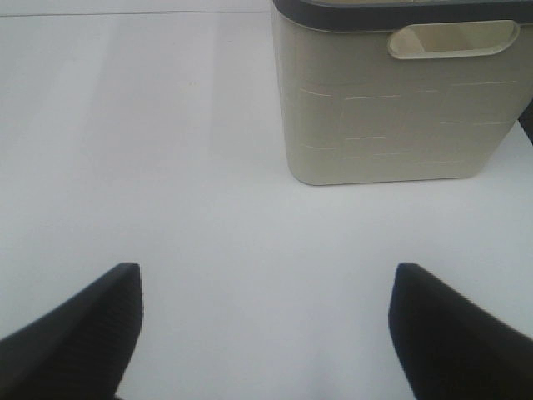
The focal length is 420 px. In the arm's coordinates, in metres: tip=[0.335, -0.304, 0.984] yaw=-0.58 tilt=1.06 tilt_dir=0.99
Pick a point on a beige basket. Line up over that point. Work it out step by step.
Beige basket: at (391, 101)
Going straight down, the gripper lands: below the picture
Offset right in the picture: about 0.111 m
Offset up in the picture: about 0.227 m
Picture right, in the arm's axes = (cos(yaw), sin(yaw)) = (cos(-0.58), sin(-0.58)) = (0.836, -0.548)
Picture up, in the arm's axes = (-sin(yaw), cos(yaw)) = (0.548, 0.836)
Move = offset right * picture right + offset up * picture up = 0.111 * (0.836, -0.548) + 0.227 * (0.548, 0.836) = (0.217, 0.129) m
Goal = tip + move = (0.335, -0.304) + (0.217, 0.129) = (0.552, -0.175) m
Distance to move = sqrt(0.217^2 + 0.129^2) = 0.252 m
Lined up before moving (within 0.02 m)? 0.252 >= 0.02, so no
